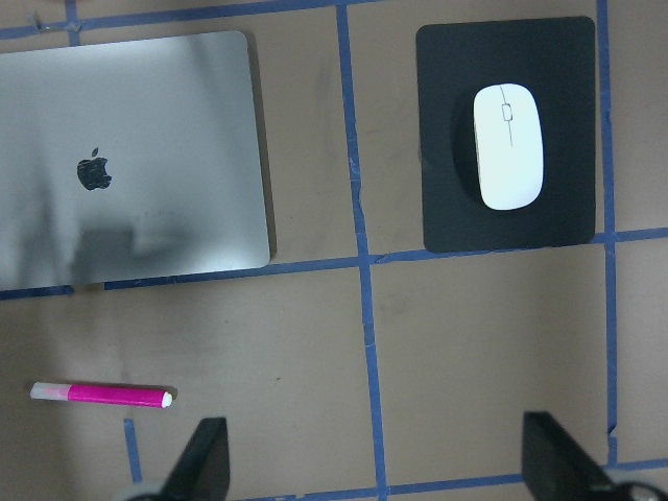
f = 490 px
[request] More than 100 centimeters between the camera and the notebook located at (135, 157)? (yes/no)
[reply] No
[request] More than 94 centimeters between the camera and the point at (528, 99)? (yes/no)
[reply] No
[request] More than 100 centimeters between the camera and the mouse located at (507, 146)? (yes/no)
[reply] No
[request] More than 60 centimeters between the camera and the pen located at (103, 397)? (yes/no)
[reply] No
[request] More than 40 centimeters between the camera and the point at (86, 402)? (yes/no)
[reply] Yes
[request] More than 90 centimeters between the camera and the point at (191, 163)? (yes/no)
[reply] No
